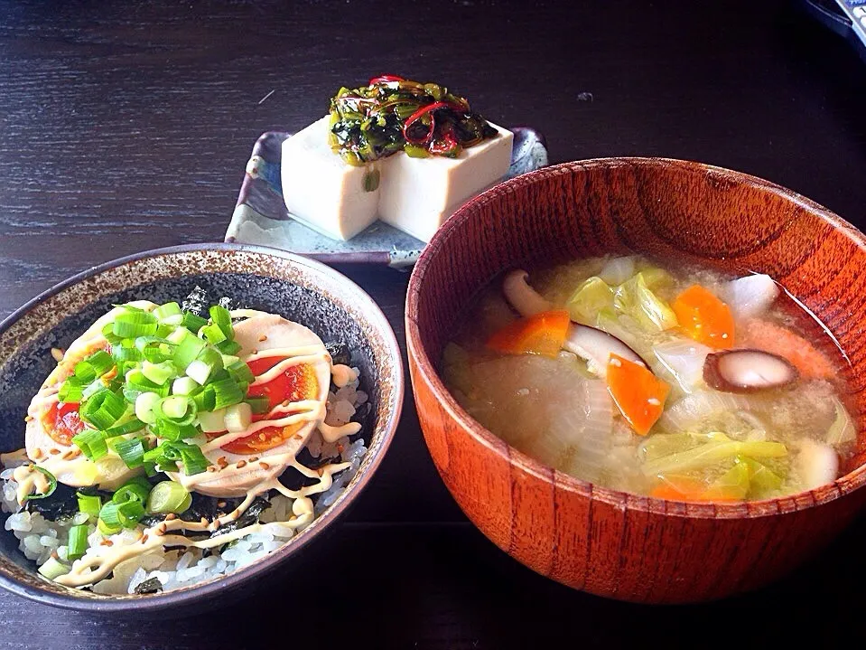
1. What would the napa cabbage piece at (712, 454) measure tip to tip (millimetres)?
33 millimetres or so.
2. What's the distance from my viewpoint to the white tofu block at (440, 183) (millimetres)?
395 millimetres or so.
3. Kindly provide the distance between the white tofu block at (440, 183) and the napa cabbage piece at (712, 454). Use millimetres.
They're about 156 millimetres apart.
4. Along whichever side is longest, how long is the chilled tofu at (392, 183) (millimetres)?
Estimated 75 millimetres.
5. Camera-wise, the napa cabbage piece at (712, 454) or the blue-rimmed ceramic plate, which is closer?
The nearer one is the napa cabbage piece.
